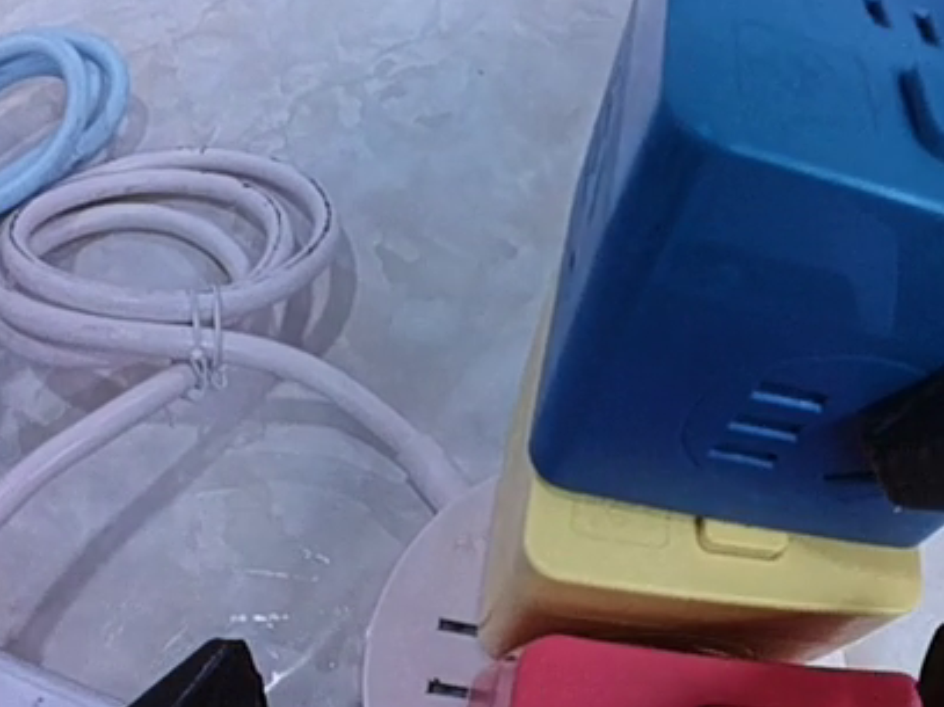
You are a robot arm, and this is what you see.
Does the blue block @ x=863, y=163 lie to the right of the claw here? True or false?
True
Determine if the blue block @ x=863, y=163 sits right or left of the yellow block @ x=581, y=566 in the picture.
Right
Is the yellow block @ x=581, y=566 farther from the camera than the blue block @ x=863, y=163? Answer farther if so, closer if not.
Farther
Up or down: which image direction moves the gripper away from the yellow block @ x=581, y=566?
Down
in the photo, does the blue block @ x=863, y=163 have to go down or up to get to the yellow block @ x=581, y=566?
Down
